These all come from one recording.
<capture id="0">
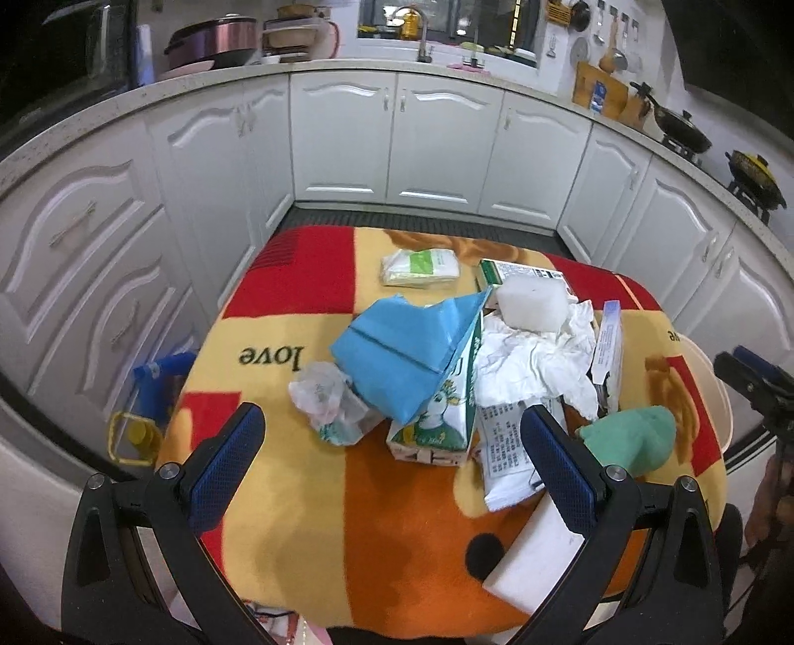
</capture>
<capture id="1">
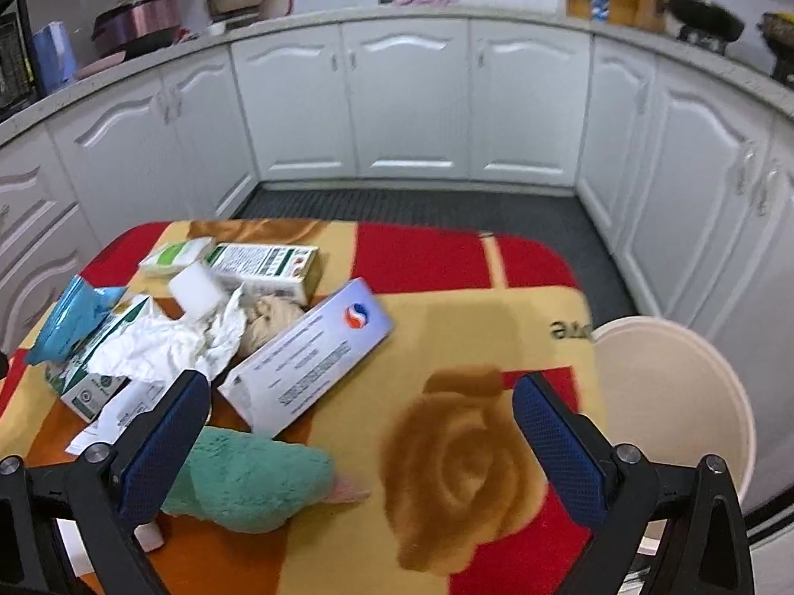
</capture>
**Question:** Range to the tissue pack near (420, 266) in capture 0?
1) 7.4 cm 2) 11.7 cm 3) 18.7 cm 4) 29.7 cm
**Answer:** 4)

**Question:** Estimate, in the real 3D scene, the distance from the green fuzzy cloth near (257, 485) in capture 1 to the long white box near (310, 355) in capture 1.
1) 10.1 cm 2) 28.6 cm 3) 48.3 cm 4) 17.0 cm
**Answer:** 1)

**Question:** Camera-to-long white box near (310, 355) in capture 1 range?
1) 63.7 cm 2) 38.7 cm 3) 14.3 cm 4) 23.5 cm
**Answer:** 4)

